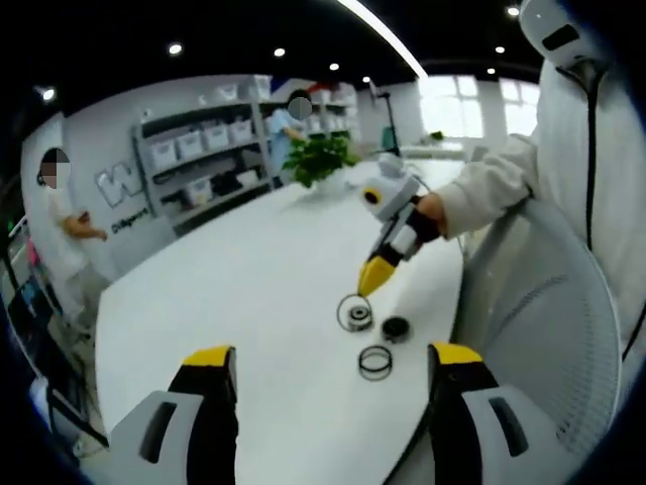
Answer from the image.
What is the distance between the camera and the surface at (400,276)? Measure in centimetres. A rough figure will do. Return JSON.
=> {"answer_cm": 40}
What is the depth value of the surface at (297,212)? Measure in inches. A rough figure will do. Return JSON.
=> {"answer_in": 34}
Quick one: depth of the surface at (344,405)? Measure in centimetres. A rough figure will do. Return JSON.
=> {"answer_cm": 20}
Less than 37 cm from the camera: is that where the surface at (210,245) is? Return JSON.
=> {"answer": false}
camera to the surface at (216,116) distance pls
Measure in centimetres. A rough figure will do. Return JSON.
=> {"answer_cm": 201}
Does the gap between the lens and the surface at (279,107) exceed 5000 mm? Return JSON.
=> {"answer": false}
